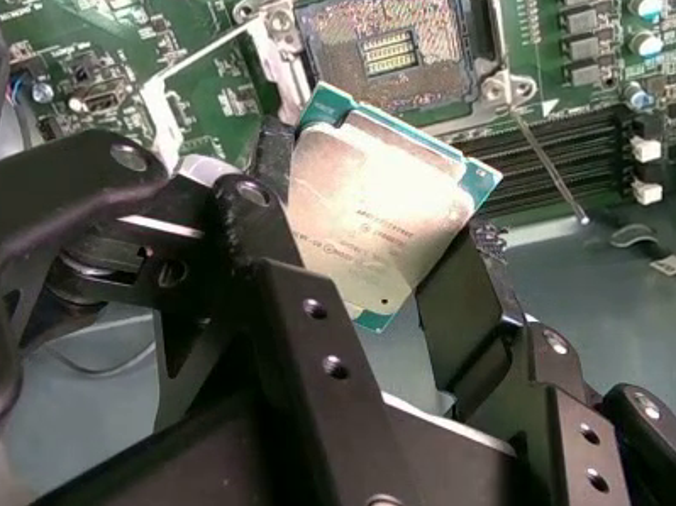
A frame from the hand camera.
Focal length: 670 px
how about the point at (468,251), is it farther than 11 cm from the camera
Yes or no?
yes

